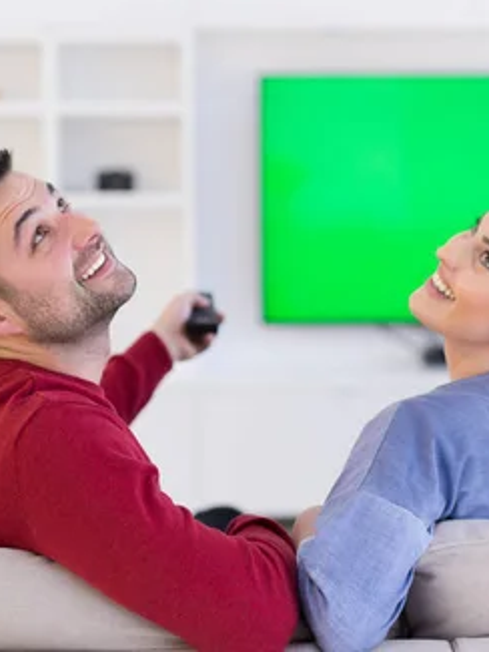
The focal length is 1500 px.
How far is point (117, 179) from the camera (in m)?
5.64
